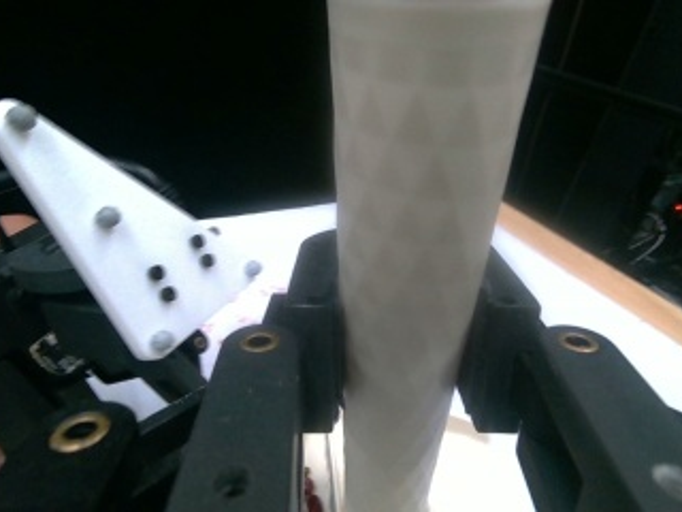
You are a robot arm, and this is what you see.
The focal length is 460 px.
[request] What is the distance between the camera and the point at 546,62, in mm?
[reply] Approximately 1270 millimetres
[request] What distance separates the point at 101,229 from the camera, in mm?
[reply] Approximately 117 millimetres
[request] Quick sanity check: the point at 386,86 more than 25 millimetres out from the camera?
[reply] Yep
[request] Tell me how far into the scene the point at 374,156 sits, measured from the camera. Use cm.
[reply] Approximately 6.0 centimetres
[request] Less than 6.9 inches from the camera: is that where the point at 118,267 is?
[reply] Yep
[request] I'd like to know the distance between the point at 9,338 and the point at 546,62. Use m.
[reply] Approximately 1.431 metres
